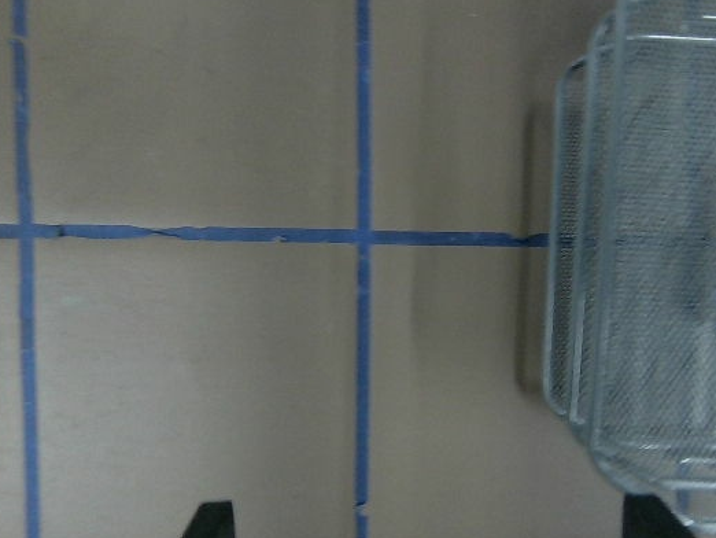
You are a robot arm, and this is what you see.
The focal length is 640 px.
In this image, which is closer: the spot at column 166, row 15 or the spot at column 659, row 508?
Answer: the spot at column 659, row 508
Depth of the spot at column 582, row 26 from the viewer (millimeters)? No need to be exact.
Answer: approx. 450 mm
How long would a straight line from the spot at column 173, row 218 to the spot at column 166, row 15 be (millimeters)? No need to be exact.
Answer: approx. 140 mm
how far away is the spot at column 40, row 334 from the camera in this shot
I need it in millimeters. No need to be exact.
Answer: approx. 460 mm
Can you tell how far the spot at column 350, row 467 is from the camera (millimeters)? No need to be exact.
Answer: approx. 466 mm
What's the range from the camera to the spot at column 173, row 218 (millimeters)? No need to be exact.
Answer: approx. 457 mm
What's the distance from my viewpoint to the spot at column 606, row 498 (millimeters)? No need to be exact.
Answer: approx. 467 mm
